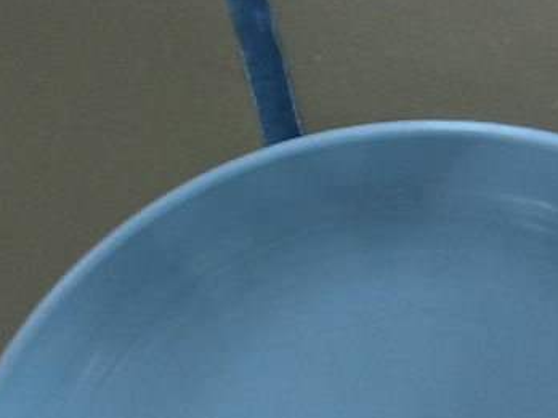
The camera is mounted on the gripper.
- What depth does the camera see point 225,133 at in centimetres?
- 17.6 cm
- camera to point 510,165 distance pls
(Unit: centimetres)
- 14.1 cm
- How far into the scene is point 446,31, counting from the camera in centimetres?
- 16.7 cm
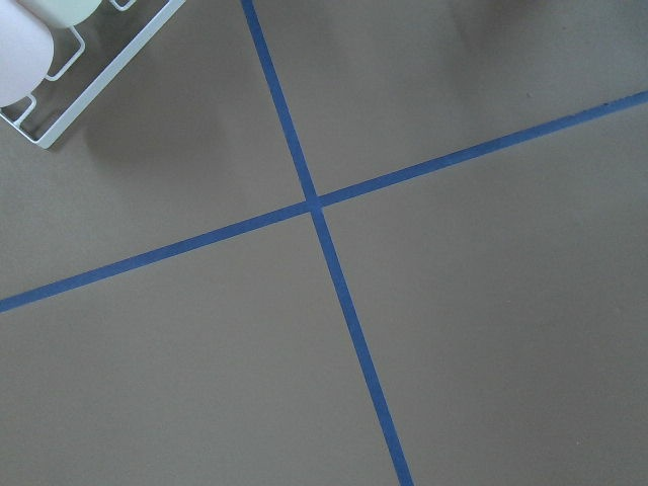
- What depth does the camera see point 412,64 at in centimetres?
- 41.7 cm
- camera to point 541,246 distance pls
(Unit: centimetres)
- 39.1 cm
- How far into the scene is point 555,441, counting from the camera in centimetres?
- 37.0 cm
